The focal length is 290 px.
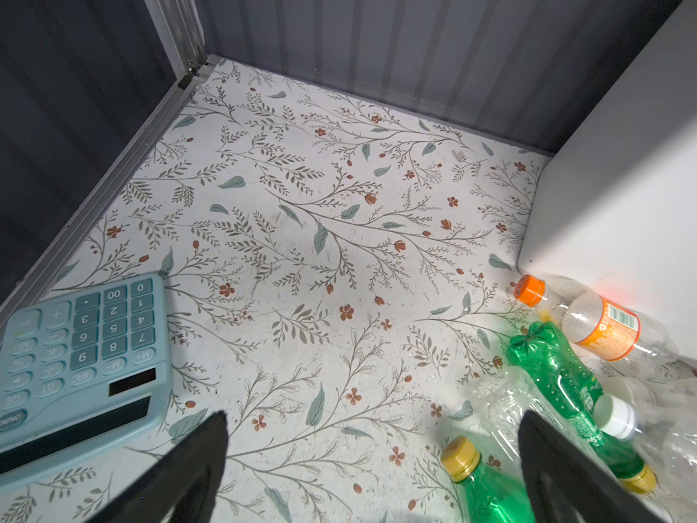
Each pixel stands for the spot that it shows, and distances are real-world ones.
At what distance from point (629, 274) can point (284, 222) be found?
372 mm

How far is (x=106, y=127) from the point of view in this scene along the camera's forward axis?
0.413 meters

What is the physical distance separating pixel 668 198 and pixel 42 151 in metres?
0.595

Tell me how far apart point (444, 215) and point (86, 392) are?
0.397 metres

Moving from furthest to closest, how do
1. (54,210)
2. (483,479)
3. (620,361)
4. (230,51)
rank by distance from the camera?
(230,51) → (54,210) → (620,361) → (483,479)

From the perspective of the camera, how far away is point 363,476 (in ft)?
0.847

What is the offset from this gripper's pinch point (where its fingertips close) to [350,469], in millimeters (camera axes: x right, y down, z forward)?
(-4, 121, 166)

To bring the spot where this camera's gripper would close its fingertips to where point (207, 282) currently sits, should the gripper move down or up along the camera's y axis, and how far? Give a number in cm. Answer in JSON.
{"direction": "up", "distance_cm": 3.0}

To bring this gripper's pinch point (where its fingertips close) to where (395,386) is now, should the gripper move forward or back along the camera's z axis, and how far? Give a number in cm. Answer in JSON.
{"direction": "forward", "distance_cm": 19.8}

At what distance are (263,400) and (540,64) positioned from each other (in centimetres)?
53.1

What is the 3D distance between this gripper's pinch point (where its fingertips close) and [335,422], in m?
0.202

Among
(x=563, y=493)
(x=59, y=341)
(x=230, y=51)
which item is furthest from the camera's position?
(x=230, y=51)

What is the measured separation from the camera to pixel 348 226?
0.368 m

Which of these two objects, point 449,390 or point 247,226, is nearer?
point 449,390

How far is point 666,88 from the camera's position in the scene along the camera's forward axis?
0.700 ft

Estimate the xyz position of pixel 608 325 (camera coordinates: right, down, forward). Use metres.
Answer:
(0.263, 0.060, 0.274)

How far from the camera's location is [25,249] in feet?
1.156

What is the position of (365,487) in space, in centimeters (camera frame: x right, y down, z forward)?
(1.6, 18.3, 25.5)

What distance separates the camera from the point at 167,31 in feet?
1.529

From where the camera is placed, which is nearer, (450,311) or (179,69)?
(450,311)

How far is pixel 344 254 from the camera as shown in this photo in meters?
0.351

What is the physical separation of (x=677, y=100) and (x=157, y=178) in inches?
19.68

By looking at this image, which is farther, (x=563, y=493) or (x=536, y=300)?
(x=536, y=300)

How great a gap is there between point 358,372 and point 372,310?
0.064 metres

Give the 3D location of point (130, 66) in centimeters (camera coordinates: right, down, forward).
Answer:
(-29.6, -25.0, 42.8)

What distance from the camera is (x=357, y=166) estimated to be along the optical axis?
1.349 feet

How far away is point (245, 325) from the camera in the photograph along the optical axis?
0.306m
